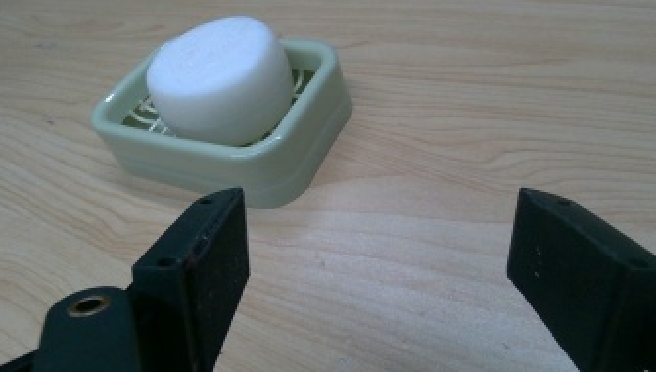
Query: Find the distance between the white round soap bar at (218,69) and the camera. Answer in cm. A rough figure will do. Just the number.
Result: 19
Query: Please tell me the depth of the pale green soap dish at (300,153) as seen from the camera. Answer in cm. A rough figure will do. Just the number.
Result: 19
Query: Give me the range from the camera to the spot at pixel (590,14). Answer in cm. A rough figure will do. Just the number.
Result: 24
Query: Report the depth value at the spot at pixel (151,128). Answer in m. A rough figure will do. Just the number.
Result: 0.24
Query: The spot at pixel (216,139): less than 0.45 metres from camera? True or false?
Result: True
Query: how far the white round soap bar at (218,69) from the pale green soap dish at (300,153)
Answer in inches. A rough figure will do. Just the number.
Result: 2
